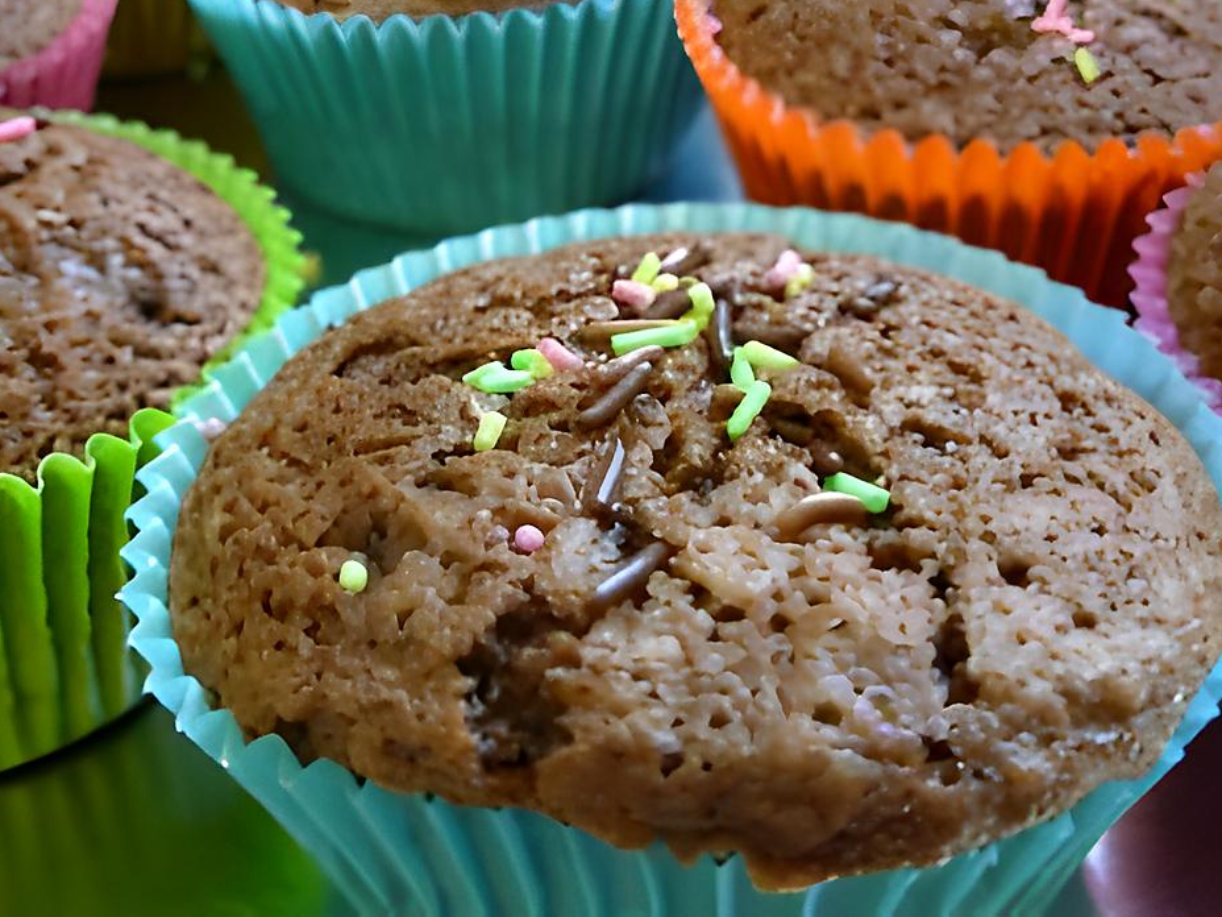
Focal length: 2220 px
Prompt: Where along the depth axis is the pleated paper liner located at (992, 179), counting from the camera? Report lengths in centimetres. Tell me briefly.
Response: Depth: 21.4 centimetres.

